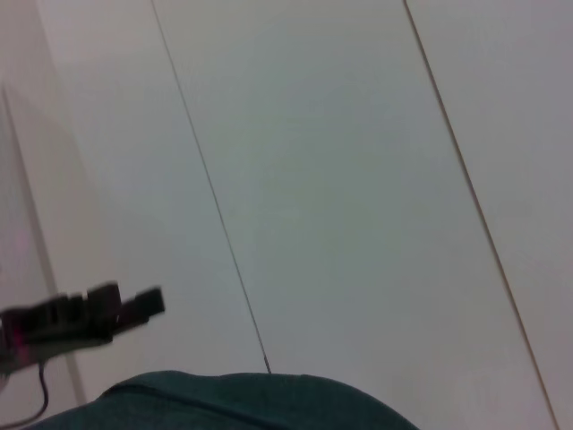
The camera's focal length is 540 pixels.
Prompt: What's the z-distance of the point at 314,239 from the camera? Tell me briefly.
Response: Looks like 62.0 centimetres.

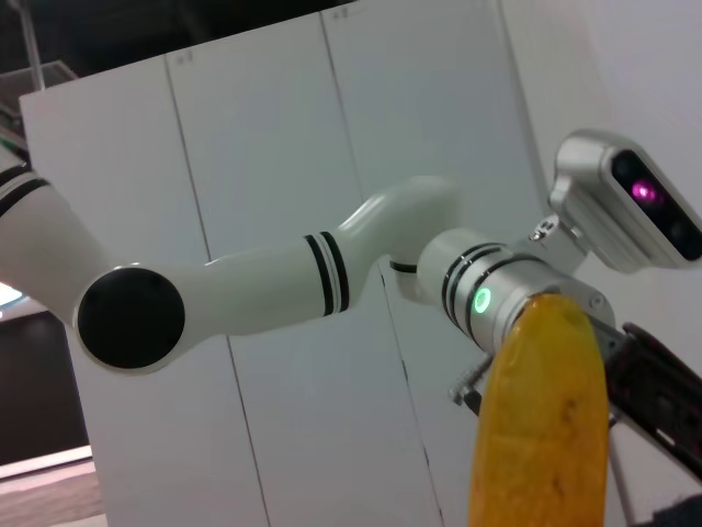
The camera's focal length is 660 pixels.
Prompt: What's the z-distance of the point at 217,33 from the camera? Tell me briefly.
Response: Looks like 409.0 centimetres.

